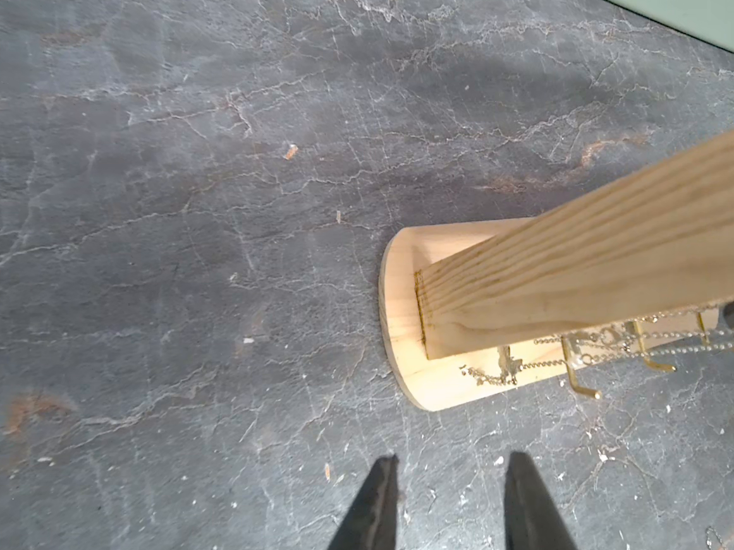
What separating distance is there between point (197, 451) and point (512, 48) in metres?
0.286

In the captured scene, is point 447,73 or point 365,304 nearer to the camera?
point 365,304

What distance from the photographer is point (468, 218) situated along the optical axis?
243mm

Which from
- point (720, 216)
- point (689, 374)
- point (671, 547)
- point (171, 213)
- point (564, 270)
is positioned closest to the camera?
point (720, 216)

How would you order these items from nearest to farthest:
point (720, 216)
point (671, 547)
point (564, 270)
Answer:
point (720, 216), point (564, 270), point (671, 547)

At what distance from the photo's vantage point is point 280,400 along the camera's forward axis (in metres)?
0.203

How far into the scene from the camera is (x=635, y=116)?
297mm

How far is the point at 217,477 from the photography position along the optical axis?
0.634 ft

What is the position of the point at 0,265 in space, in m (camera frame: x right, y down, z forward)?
(-0.135, -0.005, 0.191)

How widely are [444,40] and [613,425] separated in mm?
252

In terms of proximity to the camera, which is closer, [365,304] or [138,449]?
[138,449]

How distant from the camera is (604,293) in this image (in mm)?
93

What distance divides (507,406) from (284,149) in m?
0.174

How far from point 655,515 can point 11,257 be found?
342 mm

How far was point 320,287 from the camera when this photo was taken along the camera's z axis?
21.6cm

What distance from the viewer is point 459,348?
17.7cm

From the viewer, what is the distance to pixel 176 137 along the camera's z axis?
0.214 metres

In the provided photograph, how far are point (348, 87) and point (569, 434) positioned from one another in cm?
22.5

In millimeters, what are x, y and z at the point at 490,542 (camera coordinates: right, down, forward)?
(63, 125, 212)

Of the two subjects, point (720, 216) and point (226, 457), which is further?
point (226, 457)

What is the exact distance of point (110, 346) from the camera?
0.194m

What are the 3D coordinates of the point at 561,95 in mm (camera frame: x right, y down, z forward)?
(142, -123, 281)

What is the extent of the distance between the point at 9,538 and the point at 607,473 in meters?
0.267
